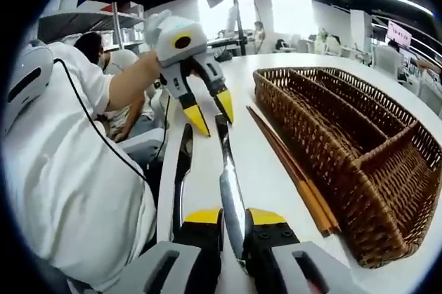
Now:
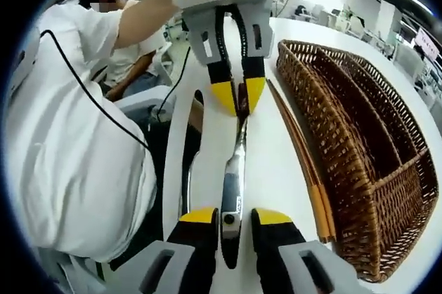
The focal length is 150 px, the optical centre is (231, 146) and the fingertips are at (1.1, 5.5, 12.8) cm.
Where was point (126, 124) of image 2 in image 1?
[127, 158]
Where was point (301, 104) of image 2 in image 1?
[279, 118]
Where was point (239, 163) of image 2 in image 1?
[228, 176]
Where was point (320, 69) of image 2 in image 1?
[296, 89]
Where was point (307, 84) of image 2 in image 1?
[278, 98]
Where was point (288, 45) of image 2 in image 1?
[262, 73]
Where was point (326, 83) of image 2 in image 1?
[303, 99]
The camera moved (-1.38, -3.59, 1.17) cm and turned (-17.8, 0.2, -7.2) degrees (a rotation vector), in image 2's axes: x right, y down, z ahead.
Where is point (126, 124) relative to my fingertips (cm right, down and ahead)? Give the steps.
Same point in image 1: (127, 158)
Lens distortion: too large to triangulate
Estimated depth ≈ 23.0 cm
Right of the camera ≈ -19.9 cm
Down from the camera ≈ -4.2 cm
From the fingertips = (right, down, depth) - fingertips = (-19.9, -4.2, 23.0) - (1.1, 5.5, 12.8) = (-21.0, -9.7, 10.2) cm
Would closing now pinch that exact spot? no
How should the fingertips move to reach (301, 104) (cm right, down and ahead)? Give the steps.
Same point in image 1: (279, 118)
Lens distortion: too large to triangulate
Estimated depth ≈ 16.7 cm
Right of the camera ≈ 8.7 cm
Down from the camera ≈ -5.3 cm
From the fingertips = (right, down, depth) - fingertips = (8.7, -5.3, 16.7) - (1.1, 5.5, 12.8) = (7.6, -10.8, 3.9) cm
Would closing now pinch that exact spot? no
